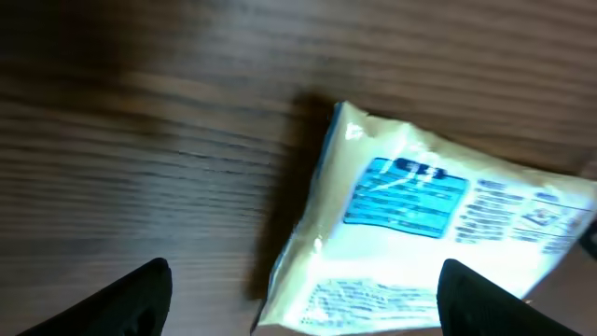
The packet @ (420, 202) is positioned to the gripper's right.
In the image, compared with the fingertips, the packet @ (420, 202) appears higher.
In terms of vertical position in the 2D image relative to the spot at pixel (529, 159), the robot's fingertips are further down.
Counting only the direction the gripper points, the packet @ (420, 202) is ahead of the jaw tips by 64 mm.
